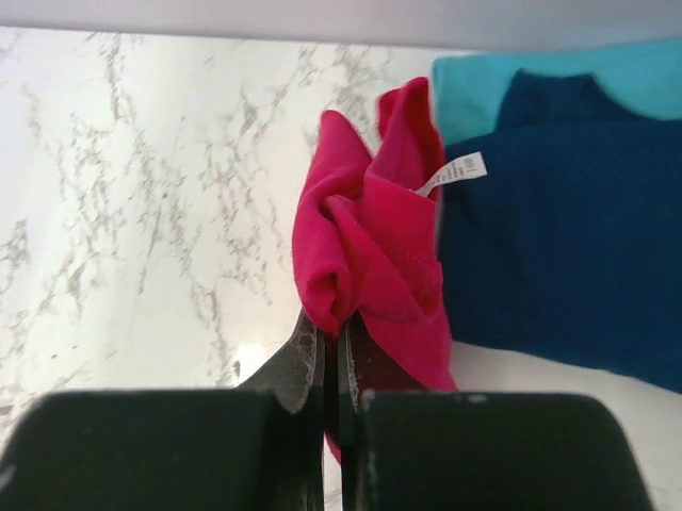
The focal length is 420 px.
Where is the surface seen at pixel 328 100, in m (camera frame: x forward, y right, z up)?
(0.394, -0.010, 0.148)

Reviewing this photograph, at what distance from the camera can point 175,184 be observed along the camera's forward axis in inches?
15.94

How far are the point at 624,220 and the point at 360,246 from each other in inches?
10.13

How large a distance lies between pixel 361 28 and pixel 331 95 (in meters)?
0.065

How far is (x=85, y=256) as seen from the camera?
0.407 metres

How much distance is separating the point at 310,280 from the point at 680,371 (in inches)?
12.08

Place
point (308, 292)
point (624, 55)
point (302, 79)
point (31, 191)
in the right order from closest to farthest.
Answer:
point (308, 292) → point (624, 55) → point (302, 79) → point (31, 191)

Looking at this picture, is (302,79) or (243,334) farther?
(302,79)

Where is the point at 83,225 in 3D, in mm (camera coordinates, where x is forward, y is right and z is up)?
(413, -256, 31)

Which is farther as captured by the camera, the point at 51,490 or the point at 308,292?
the point at 308,292

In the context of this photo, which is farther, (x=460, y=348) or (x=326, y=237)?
(x=460, y=348)

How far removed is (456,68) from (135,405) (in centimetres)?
37.4

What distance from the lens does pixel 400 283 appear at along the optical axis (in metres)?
0.128

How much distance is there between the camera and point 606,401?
312 millimetres

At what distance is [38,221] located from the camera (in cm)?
42.3

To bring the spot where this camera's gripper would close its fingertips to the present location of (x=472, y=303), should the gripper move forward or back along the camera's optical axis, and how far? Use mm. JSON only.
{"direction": "forward", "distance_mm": 156}

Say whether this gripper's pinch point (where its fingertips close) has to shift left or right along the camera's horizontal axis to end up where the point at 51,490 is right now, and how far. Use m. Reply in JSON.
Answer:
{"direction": "left", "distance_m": 0.019}

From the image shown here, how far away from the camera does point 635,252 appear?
11.29 inches

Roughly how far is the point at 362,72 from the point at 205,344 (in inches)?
11.45

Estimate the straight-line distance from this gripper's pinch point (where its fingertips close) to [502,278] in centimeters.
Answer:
19.4

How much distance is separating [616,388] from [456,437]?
356mm

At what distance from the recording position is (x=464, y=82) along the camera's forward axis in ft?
1.133

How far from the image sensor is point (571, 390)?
31.7cm

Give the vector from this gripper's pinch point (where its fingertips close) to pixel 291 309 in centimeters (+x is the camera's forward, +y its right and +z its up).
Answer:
(21.5, -4.0, -2.5)

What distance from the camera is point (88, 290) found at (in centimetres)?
39.9

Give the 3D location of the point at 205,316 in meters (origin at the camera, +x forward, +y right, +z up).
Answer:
(0.375, -0.121, -0.054)

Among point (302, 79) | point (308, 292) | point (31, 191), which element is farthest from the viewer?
point (31, 191)
